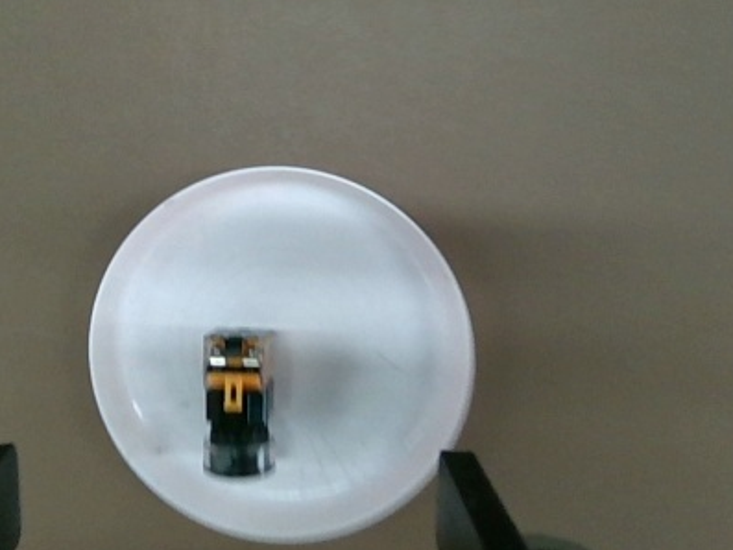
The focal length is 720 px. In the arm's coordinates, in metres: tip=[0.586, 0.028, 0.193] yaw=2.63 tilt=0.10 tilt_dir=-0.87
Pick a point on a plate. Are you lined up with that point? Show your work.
Plate: pixel (300, 255)
Going straight down, the gripper lands at: (294, 297)
Error right in the picture ≈ 0.003 m
Error up in the picture ≈ 0.021 m
Picture right, in the arm's axes = (cos(yaw), sin(yaw)) = (cos(2.63), sin(2.63)) = (-0.872, 0.490)
Picture up, in the arm's axes = (-sin(yaw), cos(yaw)) = (-0.490, -0.872)
Move = error right * picture right + error up * picture up = 0.003 * (-0.872, 0.490) + 0.021 * (-0.490, -0.872) = (-0.013, -0.017) m
Target = tip + move = (0.586, 0.028) + (-0.013, -0.017) = (0.573, 0.011) m
Distance to move = sqrt((-0.013)^2 + (-0.017)^2) = 0.021 m
Lined up (within 0.02 m)? 0.021 >= 0.02, so no
